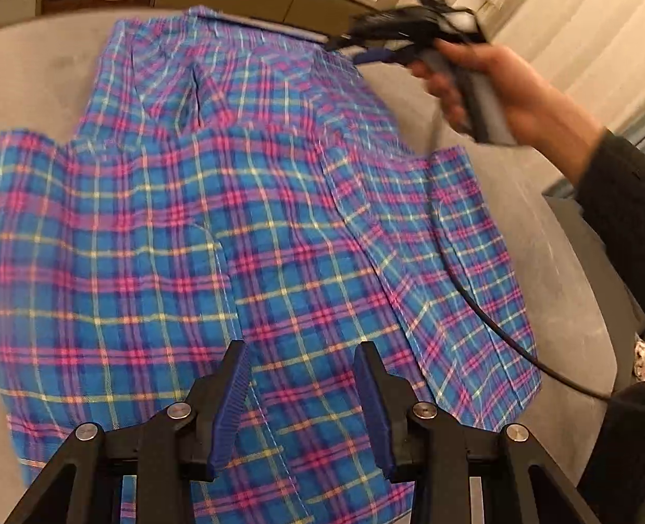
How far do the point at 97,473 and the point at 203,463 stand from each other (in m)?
0.025

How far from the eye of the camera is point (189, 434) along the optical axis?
0.211 ft

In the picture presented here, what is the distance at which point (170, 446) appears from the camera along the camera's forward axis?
57 mm

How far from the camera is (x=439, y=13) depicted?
17.0 cm

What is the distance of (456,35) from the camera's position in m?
0.172

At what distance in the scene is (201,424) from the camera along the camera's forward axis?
0.222ft

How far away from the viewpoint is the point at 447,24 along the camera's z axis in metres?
0.170

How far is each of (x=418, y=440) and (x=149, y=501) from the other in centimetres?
6.2

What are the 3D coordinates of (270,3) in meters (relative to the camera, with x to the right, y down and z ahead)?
(-0.190, -1.061, 0.980)

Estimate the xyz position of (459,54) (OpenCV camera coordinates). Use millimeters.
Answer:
(98, -144, 173)

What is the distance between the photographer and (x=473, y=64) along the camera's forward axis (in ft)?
0.564

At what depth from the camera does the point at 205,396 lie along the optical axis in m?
0.079

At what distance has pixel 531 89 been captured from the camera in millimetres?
160

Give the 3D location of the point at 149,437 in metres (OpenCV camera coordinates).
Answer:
(-0.040, 0.041, 0.058)
